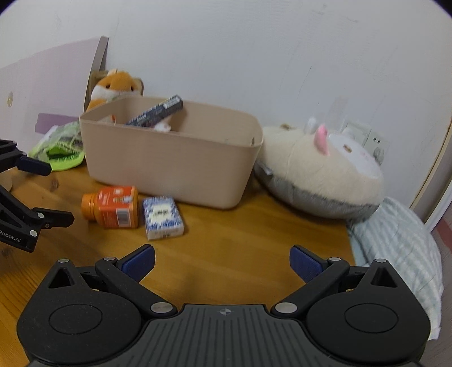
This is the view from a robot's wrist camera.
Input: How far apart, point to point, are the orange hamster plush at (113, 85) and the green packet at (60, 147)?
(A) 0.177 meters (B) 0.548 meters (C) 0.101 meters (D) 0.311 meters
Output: A
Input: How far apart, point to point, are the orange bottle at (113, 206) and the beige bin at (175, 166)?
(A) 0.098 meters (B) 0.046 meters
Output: A
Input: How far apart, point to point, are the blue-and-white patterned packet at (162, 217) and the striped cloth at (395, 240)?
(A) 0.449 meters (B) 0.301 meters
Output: A
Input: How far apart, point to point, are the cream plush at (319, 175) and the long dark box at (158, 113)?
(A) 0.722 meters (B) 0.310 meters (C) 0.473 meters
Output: B
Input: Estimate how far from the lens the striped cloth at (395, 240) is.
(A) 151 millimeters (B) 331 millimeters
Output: B
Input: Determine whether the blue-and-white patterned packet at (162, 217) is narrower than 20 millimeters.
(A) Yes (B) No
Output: B
